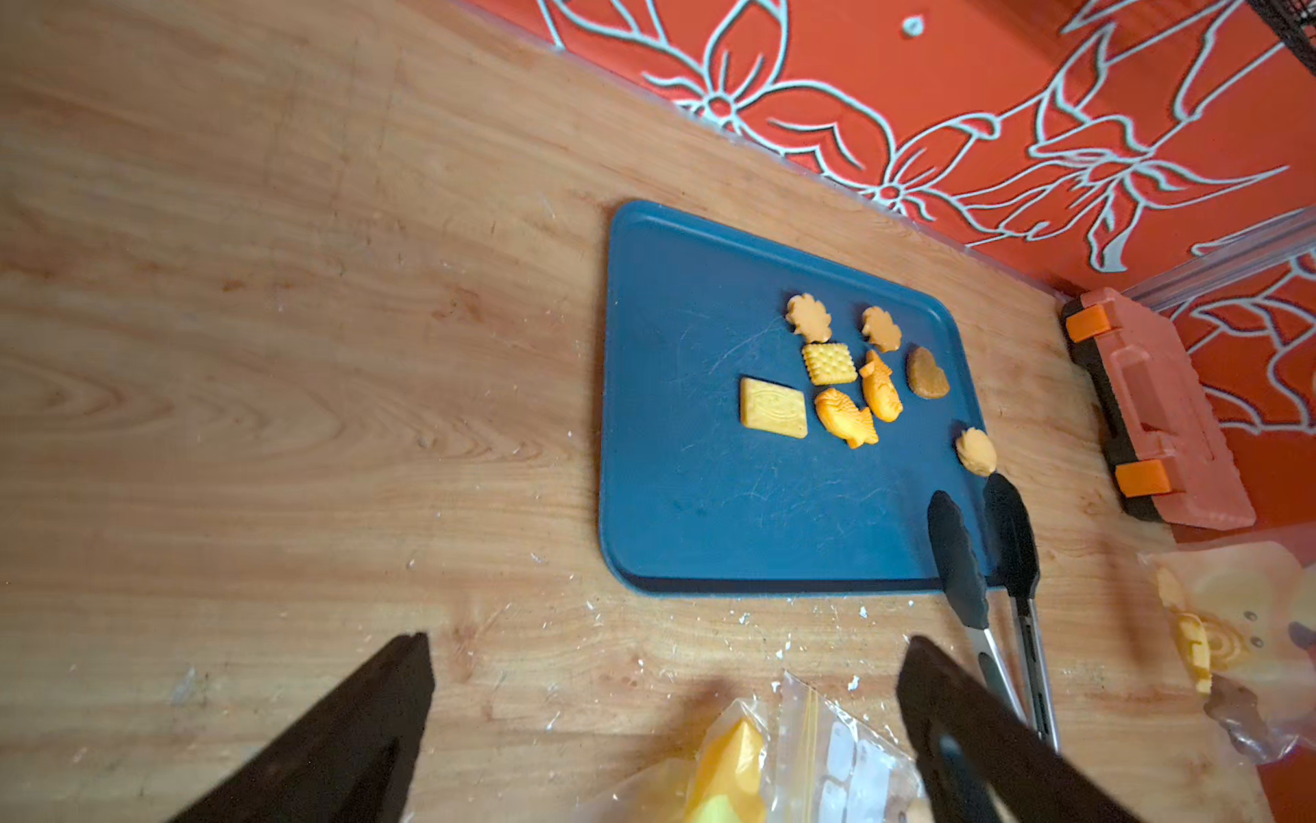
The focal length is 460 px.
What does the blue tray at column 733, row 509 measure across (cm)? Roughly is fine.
27 centimeters
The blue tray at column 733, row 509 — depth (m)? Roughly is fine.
0.31 meters
